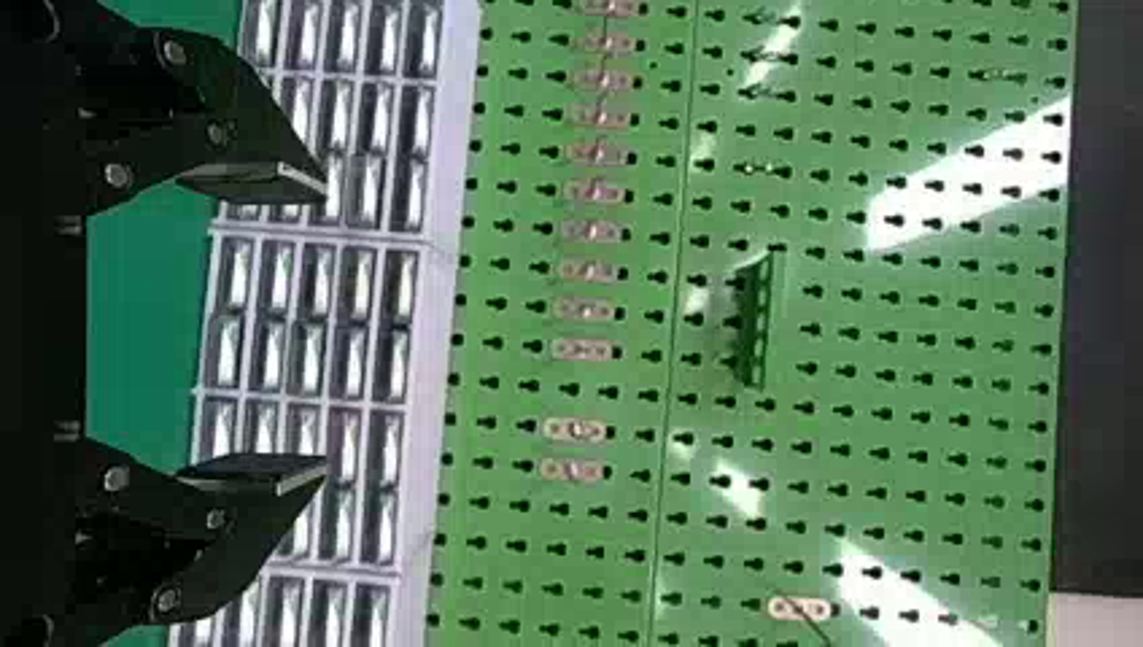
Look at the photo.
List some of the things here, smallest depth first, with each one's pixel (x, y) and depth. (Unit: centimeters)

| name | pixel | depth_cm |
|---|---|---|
| green perforated board | [756, 335] | 69.0 |
| silver metal part | [780, 607] | 71.3 |
| silver metal part | [564, 470] | 72.4 |
| silver metal part | [567, 429] | 72.6 |
| silver metal part | [562, 349] | 73.0 |
| silver metal part | [572, 308] | 73.2 |
| silver metal part | [570, 268] | 73.4 |
| silver metal part | [572, 230] | 73.6 |
| silver metal part | [591, 190] | 73.8 |
| silver metal part | [594, 152] | 74.0 |
| silver metal part | [599, 117] | 74.2 |
| silver metal part | [597, 79] | 74.4 |

